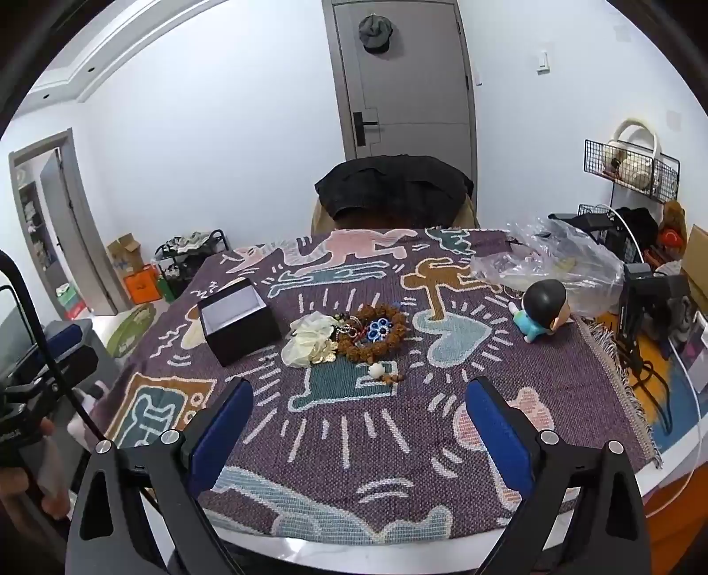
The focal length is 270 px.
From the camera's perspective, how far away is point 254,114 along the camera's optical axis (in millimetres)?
1412

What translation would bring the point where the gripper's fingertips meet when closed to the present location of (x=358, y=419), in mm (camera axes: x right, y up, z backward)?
(-1, -88, -147)

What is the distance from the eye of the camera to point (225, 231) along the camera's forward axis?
1.929 metres

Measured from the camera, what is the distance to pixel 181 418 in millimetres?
286

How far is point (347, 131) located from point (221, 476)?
5.991 feet

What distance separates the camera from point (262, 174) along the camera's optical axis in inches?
66.05

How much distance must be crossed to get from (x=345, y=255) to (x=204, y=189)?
1769mm

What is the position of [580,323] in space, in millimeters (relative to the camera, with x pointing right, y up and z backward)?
(343, -30, -317)

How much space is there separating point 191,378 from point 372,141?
1712 mm

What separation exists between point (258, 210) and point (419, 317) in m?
1.806

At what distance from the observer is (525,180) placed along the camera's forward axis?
103.4 centimetres

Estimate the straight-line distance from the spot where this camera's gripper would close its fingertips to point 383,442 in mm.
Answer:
161

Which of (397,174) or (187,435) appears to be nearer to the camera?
(187,435)

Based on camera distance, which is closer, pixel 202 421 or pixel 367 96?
pixel 202 421

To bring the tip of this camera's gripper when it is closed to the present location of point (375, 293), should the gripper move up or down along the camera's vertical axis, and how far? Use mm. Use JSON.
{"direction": "up", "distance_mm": 56}

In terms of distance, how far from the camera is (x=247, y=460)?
242 mm

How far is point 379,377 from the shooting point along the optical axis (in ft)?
1.048

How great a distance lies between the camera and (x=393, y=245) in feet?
1.988

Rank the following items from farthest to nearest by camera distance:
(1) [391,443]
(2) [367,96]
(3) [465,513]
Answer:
(2) [367,96]
(1) [391,443]
(3) [465,513]

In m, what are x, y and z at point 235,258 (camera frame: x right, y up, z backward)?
(-0.322, 0.121, -0.660)

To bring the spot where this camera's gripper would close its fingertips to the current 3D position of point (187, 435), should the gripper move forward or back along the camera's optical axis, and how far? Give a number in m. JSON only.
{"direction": "back", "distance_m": 0.062}

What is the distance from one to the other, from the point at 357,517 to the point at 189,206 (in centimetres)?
230.3

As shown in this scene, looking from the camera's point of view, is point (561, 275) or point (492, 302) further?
point (492, 302)

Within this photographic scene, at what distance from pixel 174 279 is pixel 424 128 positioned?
225.7 centimetres

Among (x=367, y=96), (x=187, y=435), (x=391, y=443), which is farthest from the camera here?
(x=367, y=96)

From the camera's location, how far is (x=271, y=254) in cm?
65.9

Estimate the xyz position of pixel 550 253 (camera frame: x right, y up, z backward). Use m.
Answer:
(0.328, 0.087, -0.376)
